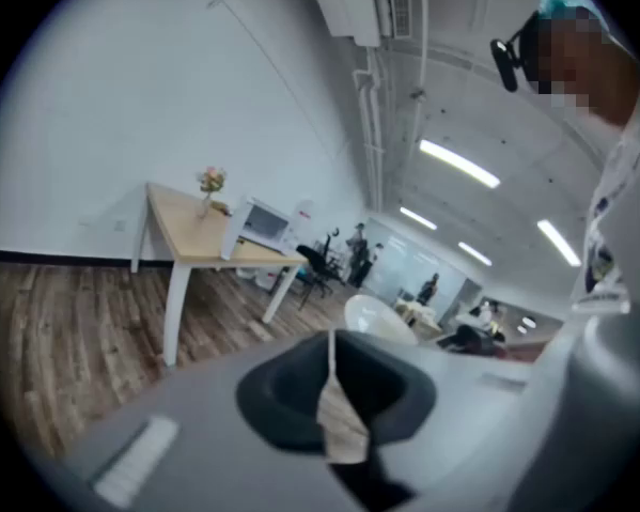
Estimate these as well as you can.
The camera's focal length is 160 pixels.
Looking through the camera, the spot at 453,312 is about 4.55 m away.
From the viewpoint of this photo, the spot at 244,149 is 1.32 m away.
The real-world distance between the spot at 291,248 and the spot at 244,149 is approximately 1.16 m.
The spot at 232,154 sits 1.25 m from the camera.
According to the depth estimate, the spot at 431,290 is 4.86 m from the camera.
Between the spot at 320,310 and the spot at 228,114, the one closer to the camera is the spot at 228,114.
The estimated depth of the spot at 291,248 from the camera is 1.06 m.
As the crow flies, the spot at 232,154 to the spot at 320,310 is 2.17 m.
